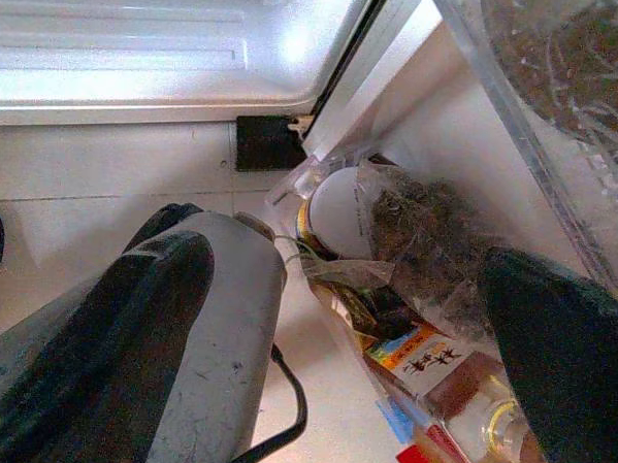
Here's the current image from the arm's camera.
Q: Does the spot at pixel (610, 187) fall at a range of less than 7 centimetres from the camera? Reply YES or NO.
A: NO.
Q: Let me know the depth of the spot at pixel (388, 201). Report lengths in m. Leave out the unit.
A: 0.434
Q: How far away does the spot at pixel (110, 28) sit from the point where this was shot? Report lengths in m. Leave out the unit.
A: 0.470
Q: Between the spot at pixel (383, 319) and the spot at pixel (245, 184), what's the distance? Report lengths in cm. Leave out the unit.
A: 27.0
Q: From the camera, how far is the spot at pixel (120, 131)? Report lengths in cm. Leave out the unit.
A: 53.6
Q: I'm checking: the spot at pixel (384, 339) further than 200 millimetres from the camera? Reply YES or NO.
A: YES.
